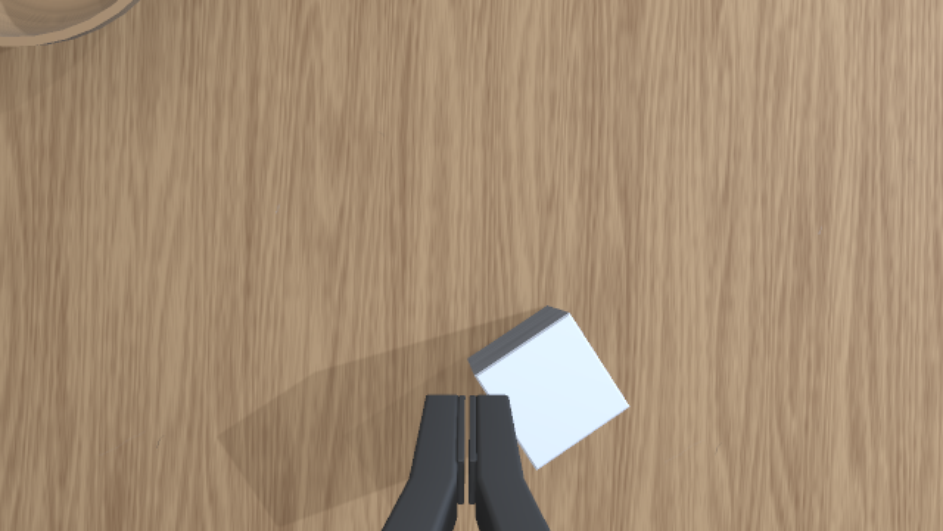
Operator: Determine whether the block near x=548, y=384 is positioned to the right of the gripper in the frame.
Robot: yep
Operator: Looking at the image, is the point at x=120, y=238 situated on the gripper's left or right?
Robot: left
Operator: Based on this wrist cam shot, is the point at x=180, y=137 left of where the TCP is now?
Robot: yep
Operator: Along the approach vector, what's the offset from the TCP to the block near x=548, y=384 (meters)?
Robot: 0.044 m
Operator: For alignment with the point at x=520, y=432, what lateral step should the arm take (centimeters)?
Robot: right: 1.7 cm
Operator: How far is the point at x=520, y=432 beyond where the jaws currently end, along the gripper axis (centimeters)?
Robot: 3.4 cm
